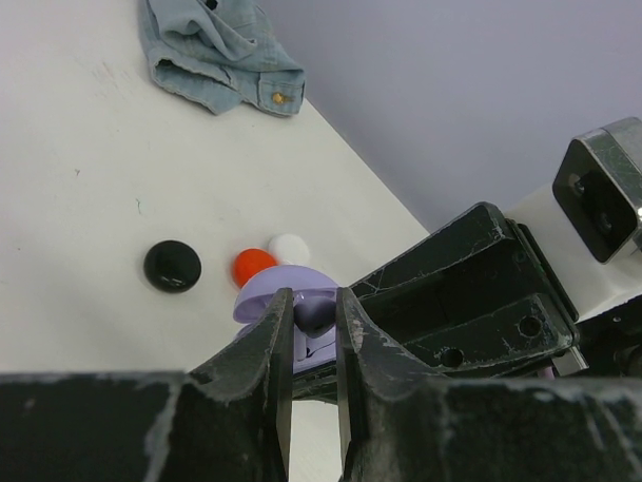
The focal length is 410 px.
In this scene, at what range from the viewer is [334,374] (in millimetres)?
170

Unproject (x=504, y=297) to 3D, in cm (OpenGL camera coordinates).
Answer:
(8.0, -2.5, -17.8)

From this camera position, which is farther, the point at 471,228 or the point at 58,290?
the point at 58,290

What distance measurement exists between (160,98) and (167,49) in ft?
0.209

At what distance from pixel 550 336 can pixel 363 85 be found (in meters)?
0.591

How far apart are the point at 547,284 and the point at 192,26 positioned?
490 millimetres

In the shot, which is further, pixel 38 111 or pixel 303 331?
pixel 38 111

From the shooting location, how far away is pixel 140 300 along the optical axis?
0.340 m

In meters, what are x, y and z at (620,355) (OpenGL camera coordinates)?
(0.187, -0.072, -0.254)

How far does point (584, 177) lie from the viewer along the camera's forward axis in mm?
154

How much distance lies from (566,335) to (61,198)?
374 millimetres

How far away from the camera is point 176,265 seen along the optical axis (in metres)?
0.356

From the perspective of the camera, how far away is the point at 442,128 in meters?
0.636

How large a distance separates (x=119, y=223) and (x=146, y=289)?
6.7 centimetres

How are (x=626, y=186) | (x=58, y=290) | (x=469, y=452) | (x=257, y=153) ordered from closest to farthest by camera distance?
(x=469, y=452) < (x=626, y=186) < (x=58, y=290) < (x=257, y=153)

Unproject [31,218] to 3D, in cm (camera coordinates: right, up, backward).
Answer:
(-23.0, 1.8, -32.4)

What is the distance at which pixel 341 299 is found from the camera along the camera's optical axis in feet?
0.422

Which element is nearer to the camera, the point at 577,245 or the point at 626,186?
the point at 626,186

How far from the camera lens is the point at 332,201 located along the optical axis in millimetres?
556

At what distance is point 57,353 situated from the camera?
286 millimetres

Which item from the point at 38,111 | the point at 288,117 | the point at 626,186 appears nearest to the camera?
the point at 626,186

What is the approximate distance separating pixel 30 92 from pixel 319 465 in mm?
431

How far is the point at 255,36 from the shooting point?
540 mm
